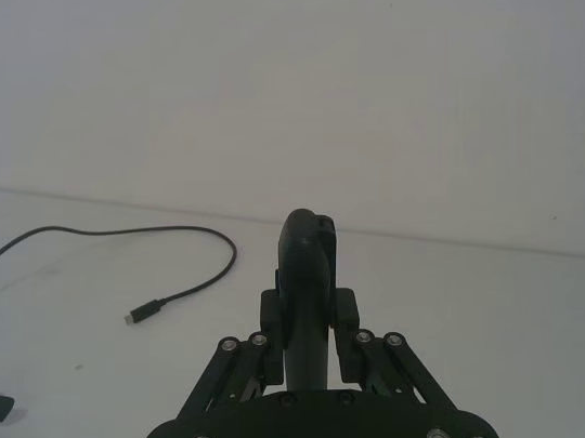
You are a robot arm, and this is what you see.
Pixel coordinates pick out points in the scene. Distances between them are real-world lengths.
Going straight from point x=302, y=324 to point x=320, y=129 covers 41.2 centimetres.
Straight-line distance, point x=503, y=233 to point x=385, y=355: 47.8 centimetres.
The distance between the lens and point x=302, y=324 is 15.7 centimetres.
Measured in 3D, the distance from point x=529, y=149 to point x=314, y=299 is 47.4 centimetres.
Relative to the camera, point x=385, y=355 sits at a depth of 14.4 centimetres.
The camera sees point x=444, y=63 at a depth of 48.6 centimetres.
